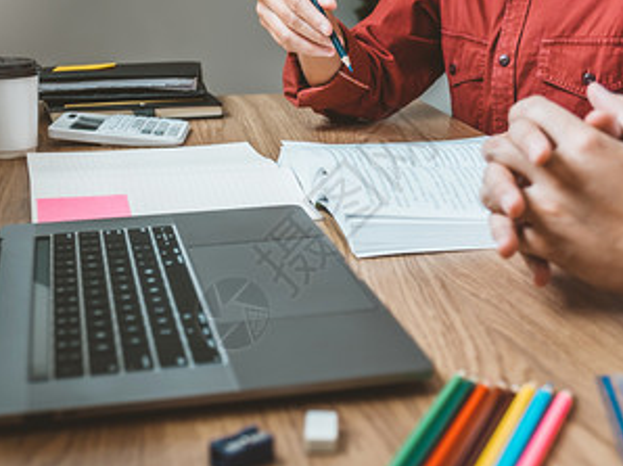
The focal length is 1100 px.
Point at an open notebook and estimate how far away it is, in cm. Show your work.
Position in the image: (157, 182)
Endpoints: (32, 184), (293, 178)
Apparent span = √((293 − 32)² + (184 − 178)²) = 261 px
True span ≈ 22.4 cm
Distance from the camera = focal length × true span / apparent span = 1100 × 22.4 / 261 = 94.4 cm
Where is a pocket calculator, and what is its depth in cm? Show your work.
Position in the image: (120, 130)
Endpoints: (51, 126), (187, 132)
Apparent span = √((187 − 51)² + (132 − 126)²) = 136 px
True span ≈ 13.4 cm
Distance from the camera = focal length × true span / apparent span = 1100 × 13.4 / 136 = 108.4 cm
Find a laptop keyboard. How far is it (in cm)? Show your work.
Position in the image: (126, 304)
Endpoints: (38, 251), (220, 356)
Apparent span = √((220 − 38)² + (356 − 251)²) = 210 px
True span ≈ 13.4 cm
Distance from the camera = focal length × true span / apparent span = 1100 × 13.4 / 210 = 70.2 cm
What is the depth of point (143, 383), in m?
0.643
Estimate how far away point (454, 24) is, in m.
1.289
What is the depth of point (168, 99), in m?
1.188
